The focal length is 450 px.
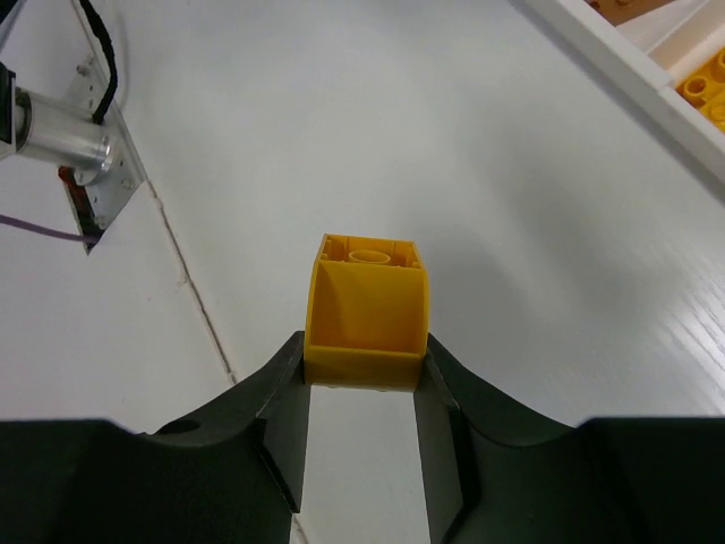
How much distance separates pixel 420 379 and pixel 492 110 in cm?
21.1

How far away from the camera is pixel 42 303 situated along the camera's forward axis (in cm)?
56.2

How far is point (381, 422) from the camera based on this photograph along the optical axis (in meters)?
0.307

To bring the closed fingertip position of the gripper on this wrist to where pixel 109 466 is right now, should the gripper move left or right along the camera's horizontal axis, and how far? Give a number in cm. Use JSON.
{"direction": "left", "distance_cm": 1.8}

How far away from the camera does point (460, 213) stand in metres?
0.283

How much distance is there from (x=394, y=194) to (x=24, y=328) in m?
0.567

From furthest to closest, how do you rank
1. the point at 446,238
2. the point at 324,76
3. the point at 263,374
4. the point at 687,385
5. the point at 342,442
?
the point at 324,76
the point at 342,442
the point at 446,238
the point at 687,385
the point at 263,374

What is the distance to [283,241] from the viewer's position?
1.177ft

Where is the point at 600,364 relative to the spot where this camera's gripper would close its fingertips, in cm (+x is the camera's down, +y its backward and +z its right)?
(2.5, -8.9, 12.7)

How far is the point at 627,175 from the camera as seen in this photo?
0.235m

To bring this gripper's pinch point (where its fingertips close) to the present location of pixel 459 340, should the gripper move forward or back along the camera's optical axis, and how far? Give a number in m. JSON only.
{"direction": "forward", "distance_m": 0.131}

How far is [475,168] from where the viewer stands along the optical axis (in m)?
0.279

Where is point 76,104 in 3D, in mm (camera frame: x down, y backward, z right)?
(-204, -520, -347)

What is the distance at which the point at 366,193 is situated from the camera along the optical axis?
320 millimetres

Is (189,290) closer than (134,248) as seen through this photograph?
Yes

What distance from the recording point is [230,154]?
0.397 metres

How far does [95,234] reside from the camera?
498 millimetres

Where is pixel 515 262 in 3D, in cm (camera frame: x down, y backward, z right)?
(-0.9, -26.4, 8.6)

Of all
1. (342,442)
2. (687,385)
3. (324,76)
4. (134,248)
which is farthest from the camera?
(134,248)

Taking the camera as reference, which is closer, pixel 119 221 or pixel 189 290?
pixel 189 290

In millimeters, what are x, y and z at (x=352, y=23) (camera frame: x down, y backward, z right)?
(-191, -332, -13)

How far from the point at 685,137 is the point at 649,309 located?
0.085 metres

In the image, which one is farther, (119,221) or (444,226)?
(119,221)

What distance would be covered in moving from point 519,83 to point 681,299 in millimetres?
151

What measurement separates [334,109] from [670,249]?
241 mm

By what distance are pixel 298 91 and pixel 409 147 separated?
0.387ft

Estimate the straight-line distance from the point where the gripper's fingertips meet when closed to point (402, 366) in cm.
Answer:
3.2
